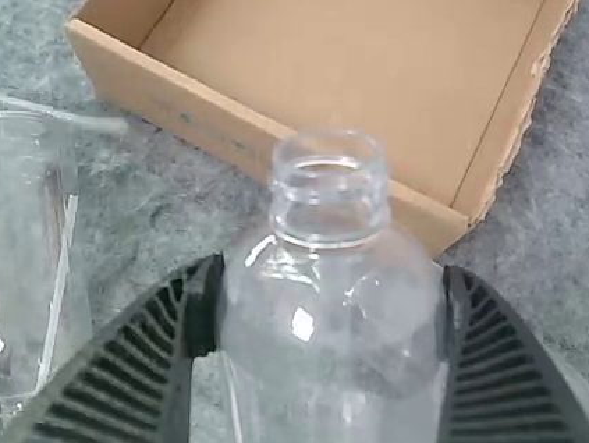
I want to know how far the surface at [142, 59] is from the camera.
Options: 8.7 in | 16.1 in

8.7 in

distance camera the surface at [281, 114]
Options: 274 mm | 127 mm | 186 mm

274 mm

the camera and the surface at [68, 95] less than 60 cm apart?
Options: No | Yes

Yes

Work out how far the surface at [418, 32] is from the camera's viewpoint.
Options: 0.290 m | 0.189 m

0.290 m

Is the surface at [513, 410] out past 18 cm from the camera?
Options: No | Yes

No

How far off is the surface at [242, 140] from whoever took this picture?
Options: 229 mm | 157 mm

229 mm

